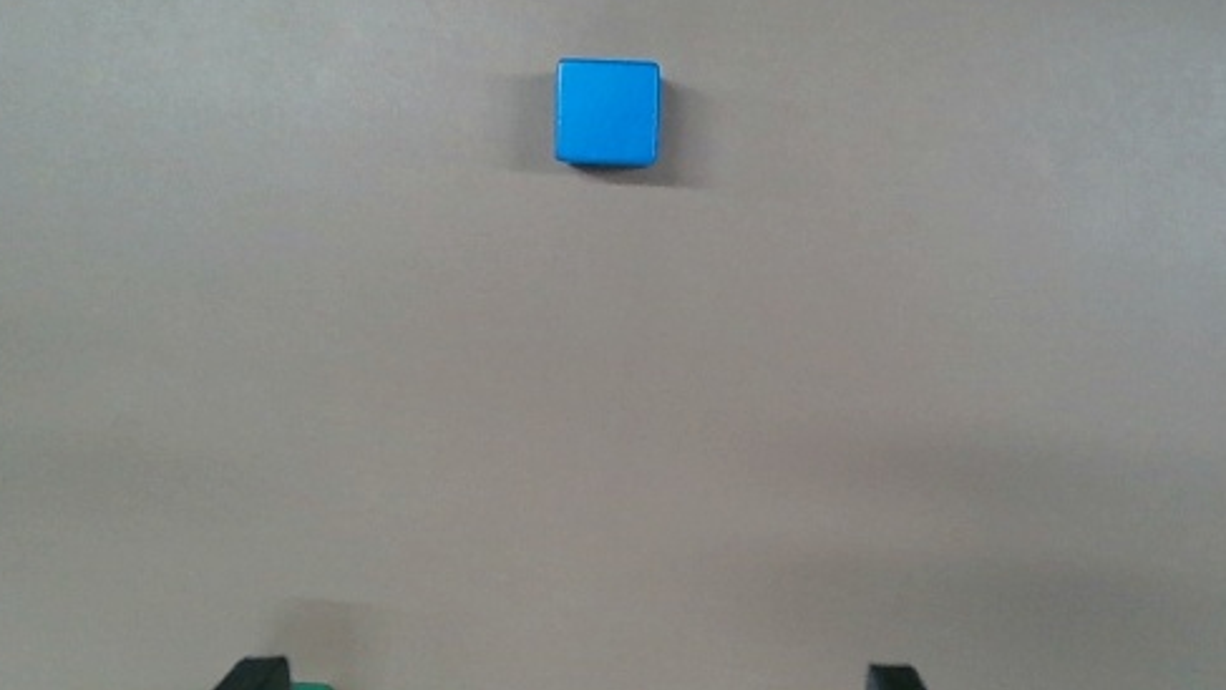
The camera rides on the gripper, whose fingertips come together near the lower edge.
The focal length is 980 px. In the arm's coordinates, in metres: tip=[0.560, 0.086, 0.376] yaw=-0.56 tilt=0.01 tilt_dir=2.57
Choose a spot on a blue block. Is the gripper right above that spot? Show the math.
Blue block: at (605, 96)
Spot straight below the gripper: (636, 360)
Error right in the image ~ -0.011 m
Error up in the image ~ 0.138 m
Image right, in the arm's axes = (cos(yaw), sin(yaw)) = (cos(-0.56), sin(-0.56)) = (0.847, -0.531)
Image up, in the arm's axes = (-sin(yaw), cos(yaw)) = (0.531, 0.847)
Move = error right * image right + error up * image up = -0.011 * (0.847, -0.531) + 0.138 * (0.531, 0.847) = (0.064, 0.123) m
New position = tip + move = (0.560, 0.086) + (0.064, 0.123) = (0.624, 0.209) m
Distance to move = sqrt(0.064**2 + 0.123**2) = 0.139 m
Lined up (within 0.02 m)? 0.139 >= 0.02, so no
